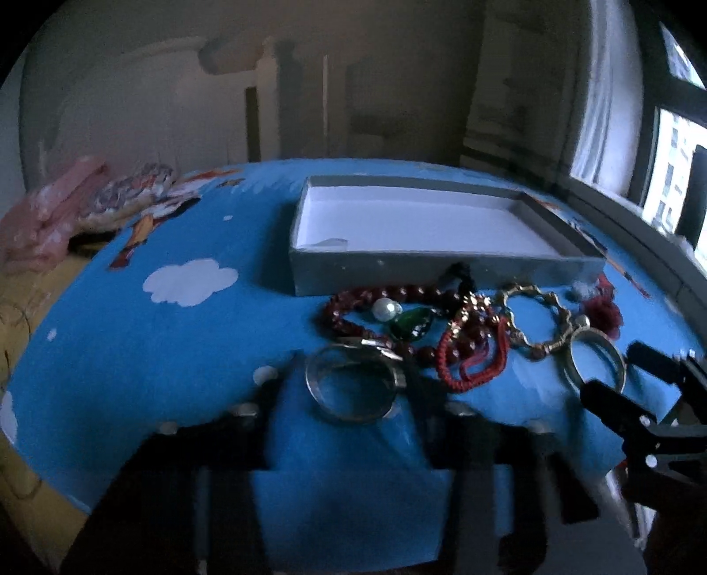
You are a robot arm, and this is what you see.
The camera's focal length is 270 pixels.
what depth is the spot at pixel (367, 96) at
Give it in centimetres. 78.9 centimetres
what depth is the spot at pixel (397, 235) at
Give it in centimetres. 24.0 centimetres
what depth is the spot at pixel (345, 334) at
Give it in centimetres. 14.3 centimetres
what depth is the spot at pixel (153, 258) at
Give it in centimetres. 21.0 centimetres
